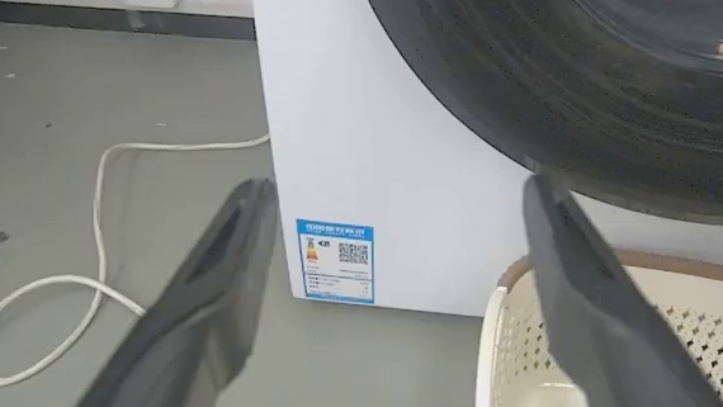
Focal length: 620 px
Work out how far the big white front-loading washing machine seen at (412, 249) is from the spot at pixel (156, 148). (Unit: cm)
45.8 cm
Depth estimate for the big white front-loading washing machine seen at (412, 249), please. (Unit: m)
0.547 m
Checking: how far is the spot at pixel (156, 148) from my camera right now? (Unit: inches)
33.7 in
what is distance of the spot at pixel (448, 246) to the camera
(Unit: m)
0.538 m
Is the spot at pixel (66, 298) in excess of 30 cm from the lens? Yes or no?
yes
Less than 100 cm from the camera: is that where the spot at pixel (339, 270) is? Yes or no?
yes
